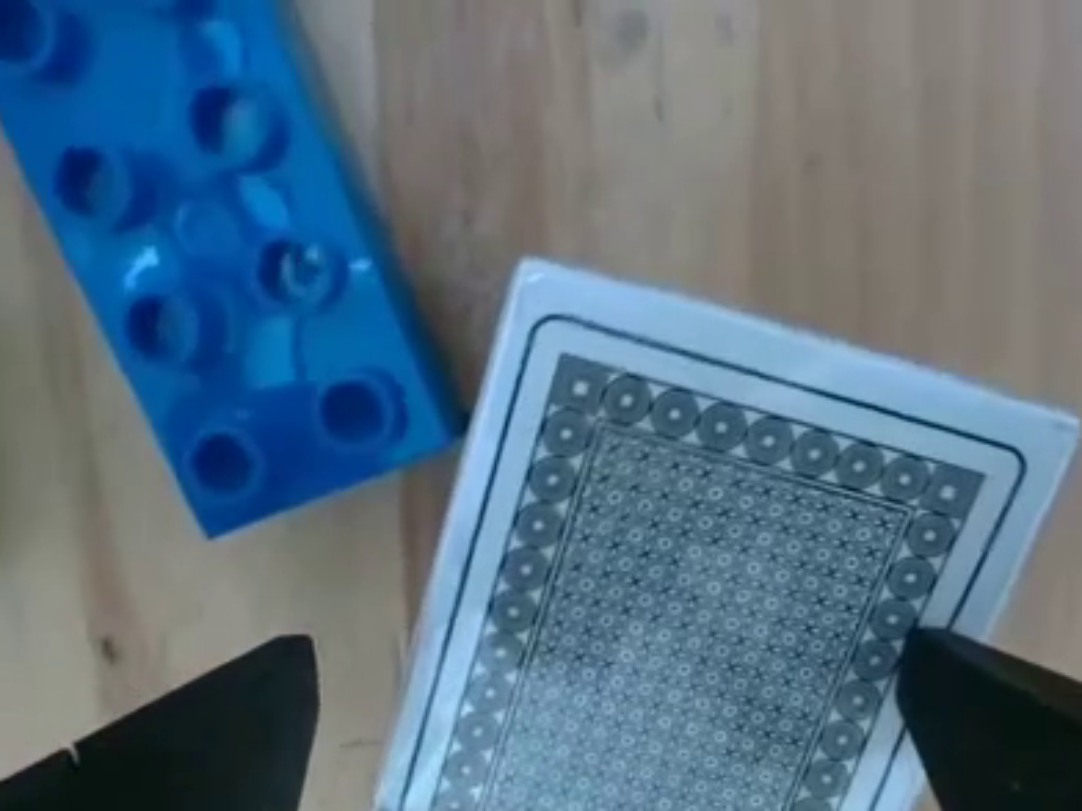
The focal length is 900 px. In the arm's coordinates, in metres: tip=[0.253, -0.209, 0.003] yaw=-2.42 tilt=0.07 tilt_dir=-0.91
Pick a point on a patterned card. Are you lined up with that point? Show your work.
Patterned card: at (752, 497)
Spot straight below the gripper: (606, 661)
Offset right in the picture ≈ 0.016 m
Offset up in the picture ≈ 0.022 m
Picture right, in the arm's axes = (cos(yaw), sin(yaw)) = (cos(-2.42), sin(-2.42)) = (-0.751, -0.661)
Picture up, in the arm's axes = (-sin(yaw), cos(yaw)) = (0.661, -0.751)
Move = offset right × picture right + offset up × picture up = 0.016 × (-0.751, -0.661) + 0.022 × (0.661, -0.751) = (0.003, -0.027) m
Goal = tip + move = (0.253, -0.209) + (0.003, -0.027) = (0.256, -0.236) m
Distance to move = √(0.003² + (-0.027)²) = 0.027 m
Lined up (within 0.02 m)? 0.027 ≥ 0.02, so no
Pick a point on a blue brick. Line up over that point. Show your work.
Blue brick: at (150, 95)
Spot straight below the gripper: (606, 661)
Offset right in the picture ≈ -0.052 m
Offset up in the picture ≈ 0.065 m
Picture right, in the arm's axes = (cos(yaw), sin(yaw)) = (cos(-2.42), sin(-2.42)) = (-0.751, -0.661)
Picture up, in the arm's axes = (-sin(yaw), cos(yaw)) = (0.661, -0.751)
Move = offset right × picture right + offset up × picture up = -0.052 × (-0.751, -0.661) + 0.065 × (0.661, -0.751) = (0.082, -0.014) m
Goal = tip + move = (0.253, -0.209) + (0.082, -0.014) = (0.335, -0.223) m
Distance to move = √(0.082² + (-0.014)²) = 0.083 m
Lined up before the move (within 0.02 m)? 0.083 ≥ 0.02, so no
